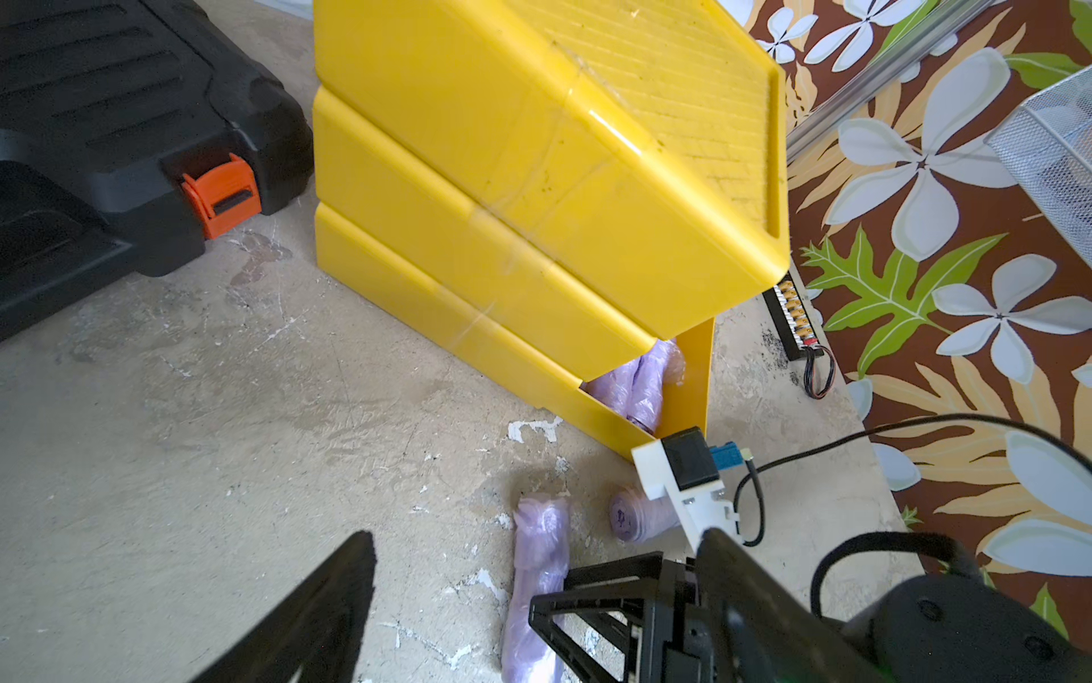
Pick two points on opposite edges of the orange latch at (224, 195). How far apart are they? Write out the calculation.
Physical size ≈ 3.8 cm
Edges: (212, 169), (238, 224)
Size in pixels = √((238 − 212)² + (224 − 169)²) = 61 px
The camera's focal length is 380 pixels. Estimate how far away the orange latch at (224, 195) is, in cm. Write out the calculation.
Distance from the camera = focal length × physical size ÷ size in pixels = 380 × 3.8 ÷ 61 = 23.7 cm
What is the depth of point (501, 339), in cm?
26.0
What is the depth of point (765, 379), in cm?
50.6
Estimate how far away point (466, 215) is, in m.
0.189
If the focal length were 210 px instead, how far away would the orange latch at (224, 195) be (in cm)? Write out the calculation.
Distance from the camera = focal length × physical size ÷ size in pixels = 210 × 3.8 ÷ 61 = 13.1 cm
